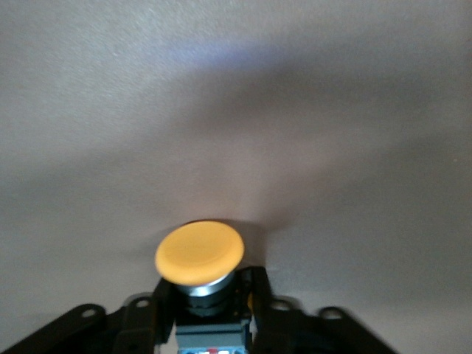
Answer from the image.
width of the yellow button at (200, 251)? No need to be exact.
about 39mm

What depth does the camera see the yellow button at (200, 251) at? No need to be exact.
about 124mm

